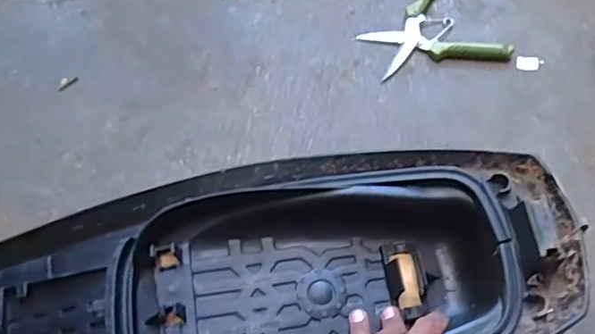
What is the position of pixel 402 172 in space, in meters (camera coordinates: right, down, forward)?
(0.095, 0.007, 0.503)

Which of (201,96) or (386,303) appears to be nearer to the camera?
(386,303)

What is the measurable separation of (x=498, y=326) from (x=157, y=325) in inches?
11.62

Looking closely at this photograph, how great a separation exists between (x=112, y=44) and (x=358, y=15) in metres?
0.308

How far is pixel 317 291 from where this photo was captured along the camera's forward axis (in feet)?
1.682

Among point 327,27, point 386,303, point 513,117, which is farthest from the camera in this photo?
point 327,27

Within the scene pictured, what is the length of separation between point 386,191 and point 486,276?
11.8cm

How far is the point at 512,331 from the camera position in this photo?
0.430 metres

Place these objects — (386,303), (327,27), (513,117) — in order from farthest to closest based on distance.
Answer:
(327,27) → (513,117) → (386,303)

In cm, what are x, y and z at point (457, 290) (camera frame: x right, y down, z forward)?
(15.1, 11.7, 51.1)

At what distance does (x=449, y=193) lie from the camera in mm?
491

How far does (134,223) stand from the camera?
56.4cm

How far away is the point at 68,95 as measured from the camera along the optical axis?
0.719 m

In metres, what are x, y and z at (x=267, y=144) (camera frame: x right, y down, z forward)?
(-0.033, -0.024, 0.671)

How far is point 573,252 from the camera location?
1.419ft

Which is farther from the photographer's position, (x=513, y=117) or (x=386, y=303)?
(x=513, y=117)

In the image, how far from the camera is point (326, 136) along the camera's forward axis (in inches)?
26.29

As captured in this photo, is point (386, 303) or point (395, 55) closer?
point (386, 303)

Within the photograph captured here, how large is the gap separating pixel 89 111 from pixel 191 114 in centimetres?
12.5

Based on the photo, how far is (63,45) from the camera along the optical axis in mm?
740

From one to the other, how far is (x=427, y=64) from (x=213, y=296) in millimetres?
378

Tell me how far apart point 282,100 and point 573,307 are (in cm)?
40.4

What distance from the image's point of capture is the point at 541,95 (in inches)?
25.72
